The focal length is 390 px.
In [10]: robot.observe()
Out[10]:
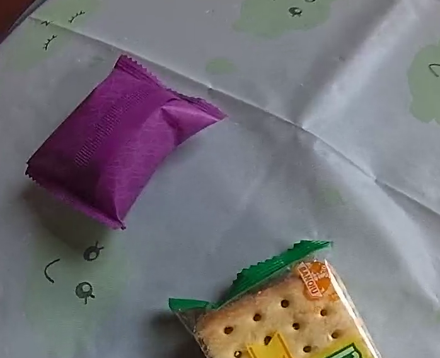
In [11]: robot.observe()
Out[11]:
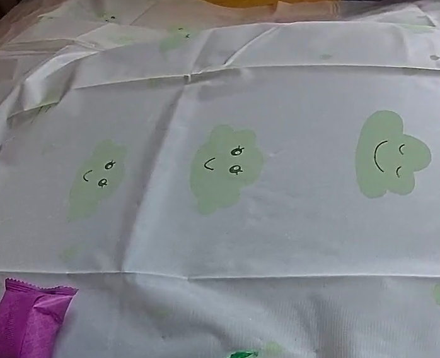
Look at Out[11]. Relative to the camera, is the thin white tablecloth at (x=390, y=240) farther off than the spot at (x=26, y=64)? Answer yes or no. No.
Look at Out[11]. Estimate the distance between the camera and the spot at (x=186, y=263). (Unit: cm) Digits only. 20.1
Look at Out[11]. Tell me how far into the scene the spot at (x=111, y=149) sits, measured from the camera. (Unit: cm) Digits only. 27.7
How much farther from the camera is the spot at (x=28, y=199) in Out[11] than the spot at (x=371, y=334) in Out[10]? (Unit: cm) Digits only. 15.7
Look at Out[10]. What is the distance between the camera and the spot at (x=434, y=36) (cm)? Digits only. 17.7
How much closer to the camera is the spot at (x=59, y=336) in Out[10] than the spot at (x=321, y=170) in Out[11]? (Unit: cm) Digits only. 8.7
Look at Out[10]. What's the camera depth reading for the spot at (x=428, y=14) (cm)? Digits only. 18.4
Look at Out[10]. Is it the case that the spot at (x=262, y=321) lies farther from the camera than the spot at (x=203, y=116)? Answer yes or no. No.
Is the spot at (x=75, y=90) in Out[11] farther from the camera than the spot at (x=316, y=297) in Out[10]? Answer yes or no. Yes.
